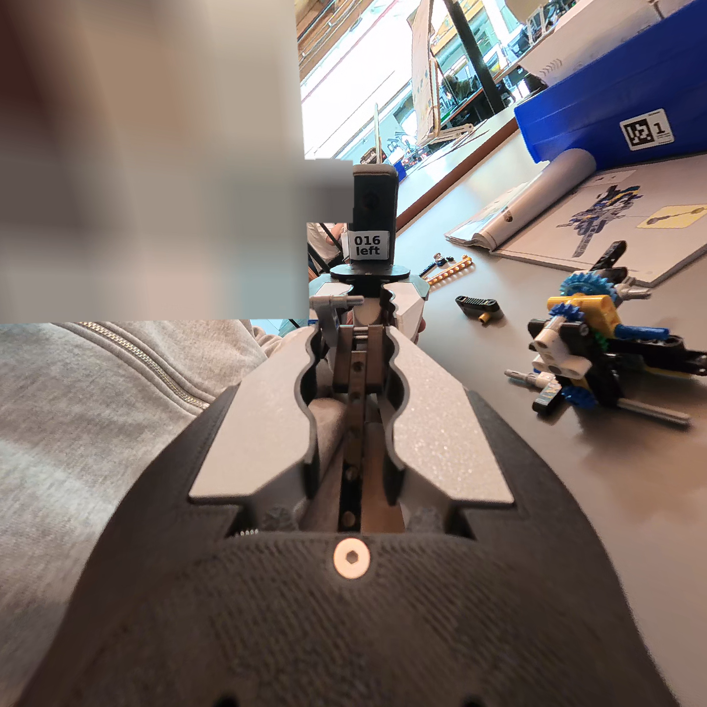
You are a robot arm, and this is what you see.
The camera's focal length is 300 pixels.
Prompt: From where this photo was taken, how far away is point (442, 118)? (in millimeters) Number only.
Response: 3833

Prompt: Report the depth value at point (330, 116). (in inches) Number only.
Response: 194.6

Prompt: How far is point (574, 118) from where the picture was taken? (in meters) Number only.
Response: 0.302

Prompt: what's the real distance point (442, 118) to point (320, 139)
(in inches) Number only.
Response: 84.2

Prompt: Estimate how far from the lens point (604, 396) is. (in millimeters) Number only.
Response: 141

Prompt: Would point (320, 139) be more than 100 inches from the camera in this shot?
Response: yep

